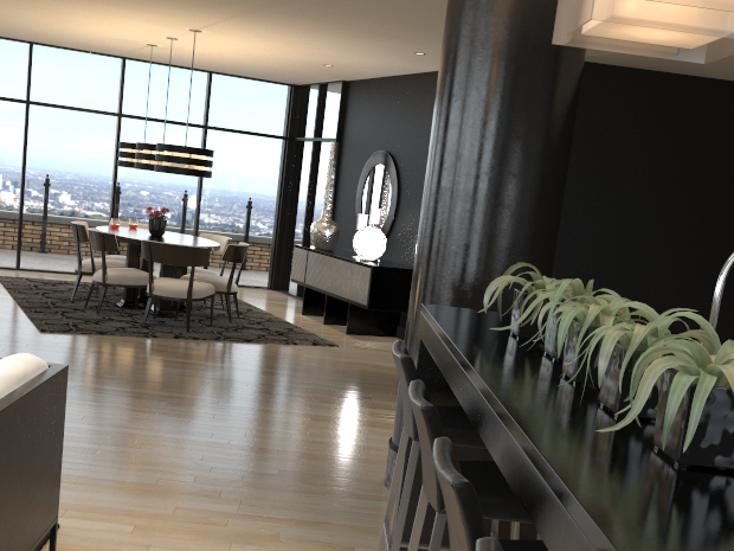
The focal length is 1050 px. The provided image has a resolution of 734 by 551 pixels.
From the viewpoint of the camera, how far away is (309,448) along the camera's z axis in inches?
232

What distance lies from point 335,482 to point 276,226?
9.25 meters

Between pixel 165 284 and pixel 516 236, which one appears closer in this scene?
pixel 516 236

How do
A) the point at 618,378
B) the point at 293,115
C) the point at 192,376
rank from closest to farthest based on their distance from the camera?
the point at 618,378, the point at 192,376, the point at 293,115

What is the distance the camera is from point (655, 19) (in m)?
3.17

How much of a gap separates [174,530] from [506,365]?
2.10m

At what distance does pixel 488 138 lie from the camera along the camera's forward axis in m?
4.99

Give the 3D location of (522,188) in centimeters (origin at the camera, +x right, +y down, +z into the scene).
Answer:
(75, -41, 509)

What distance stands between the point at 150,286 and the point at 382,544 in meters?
6.16

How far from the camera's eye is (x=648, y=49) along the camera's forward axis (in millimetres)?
3717

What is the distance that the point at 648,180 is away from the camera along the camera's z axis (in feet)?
29.3

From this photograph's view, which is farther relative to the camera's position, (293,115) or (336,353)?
(293,115)

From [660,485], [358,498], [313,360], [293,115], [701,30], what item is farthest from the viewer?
[293,115]

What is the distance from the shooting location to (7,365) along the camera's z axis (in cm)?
328

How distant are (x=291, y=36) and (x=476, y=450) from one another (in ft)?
20.6

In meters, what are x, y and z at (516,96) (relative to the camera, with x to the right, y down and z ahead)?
(0.70, -0.83, 5.01)

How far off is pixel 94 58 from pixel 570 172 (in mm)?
6846

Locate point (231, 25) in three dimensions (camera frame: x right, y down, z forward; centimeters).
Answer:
(-118, -215, 935)

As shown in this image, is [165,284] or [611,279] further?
[165,284]

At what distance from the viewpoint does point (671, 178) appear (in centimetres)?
894

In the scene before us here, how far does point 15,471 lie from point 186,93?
11015 mm

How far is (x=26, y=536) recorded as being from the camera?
3296mm

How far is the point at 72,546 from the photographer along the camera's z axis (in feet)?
12.9
